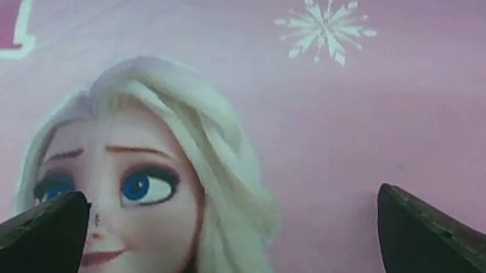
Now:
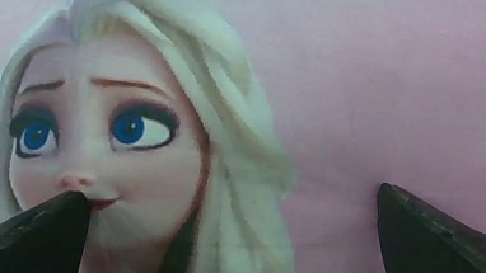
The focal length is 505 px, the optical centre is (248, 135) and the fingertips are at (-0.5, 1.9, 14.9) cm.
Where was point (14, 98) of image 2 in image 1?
[40, 166]
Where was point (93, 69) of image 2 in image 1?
[108, 139]
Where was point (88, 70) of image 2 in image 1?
[104, 140]
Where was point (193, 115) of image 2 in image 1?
[192, 174]
